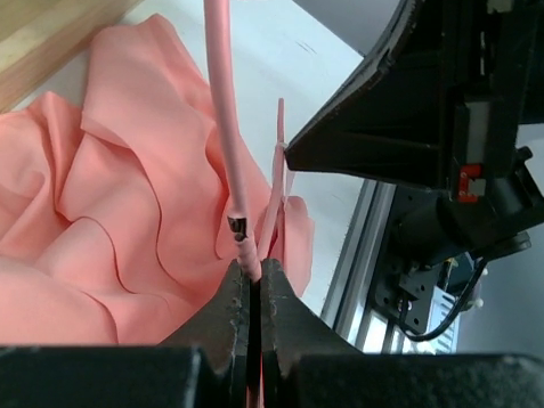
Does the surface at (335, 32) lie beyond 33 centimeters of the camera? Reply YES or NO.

YES.

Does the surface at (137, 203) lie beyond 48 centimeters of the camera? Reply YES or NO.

NO.

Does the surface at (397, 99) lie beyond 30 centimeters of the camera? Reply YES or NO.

NO.

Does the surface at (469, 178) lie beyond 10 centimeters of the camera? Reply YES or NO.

YES.

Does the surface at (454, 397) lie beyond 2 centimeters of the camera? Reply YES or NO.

YES.

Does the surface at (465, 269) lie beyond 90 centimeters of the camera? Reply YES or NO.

NO.

